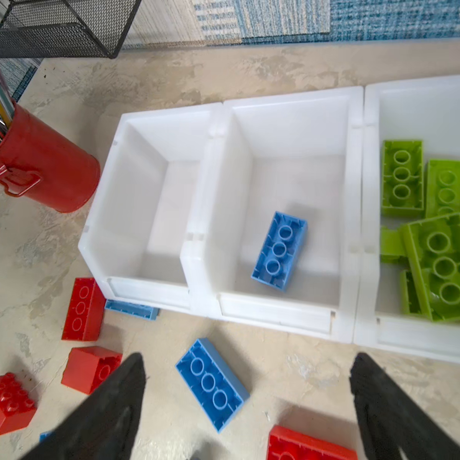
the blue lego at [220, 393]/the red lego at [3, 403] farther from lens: The red lego
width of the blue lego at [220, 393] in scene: 37 mm
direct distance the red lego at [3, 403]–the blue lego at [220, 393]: 245 mm
